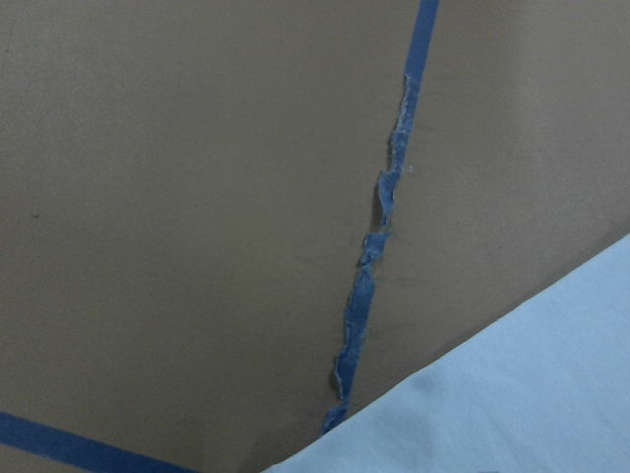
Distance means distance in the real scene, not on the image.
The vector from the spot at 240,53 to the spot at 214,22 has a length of 2.5cm.
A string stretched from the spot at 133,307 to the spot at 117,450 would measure 5.3cm.
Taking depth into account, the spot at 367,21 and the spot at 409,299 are 15.3cm apart.
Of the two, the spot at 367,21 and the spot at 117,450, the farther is the spot at 367,21.
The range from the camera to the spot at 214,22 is 24.1cm.
